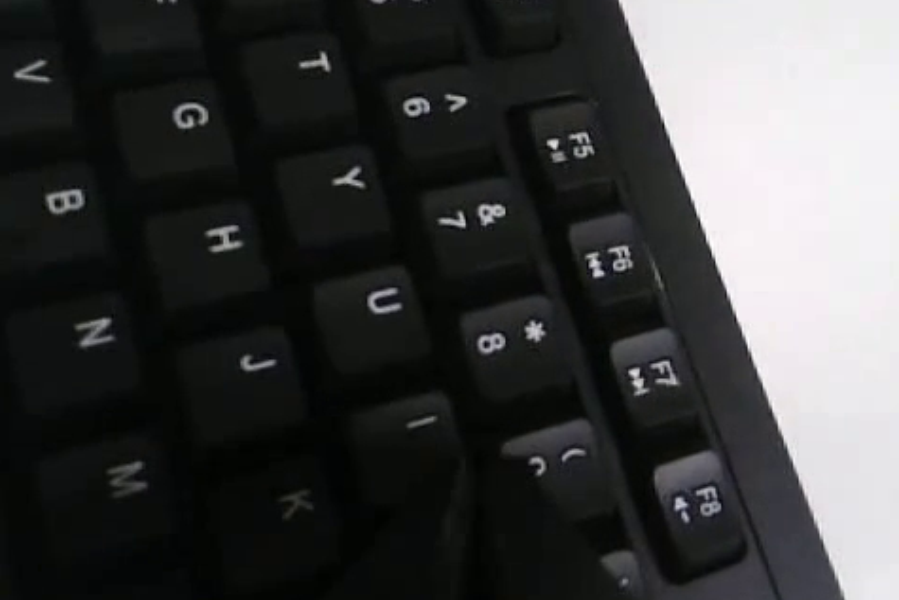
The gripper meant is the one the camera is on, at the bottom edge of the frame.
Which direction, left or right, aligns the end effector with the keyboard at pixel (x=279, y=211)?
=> left
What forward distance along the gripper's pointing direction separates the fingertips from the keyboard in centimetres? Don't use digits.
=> three centimetres
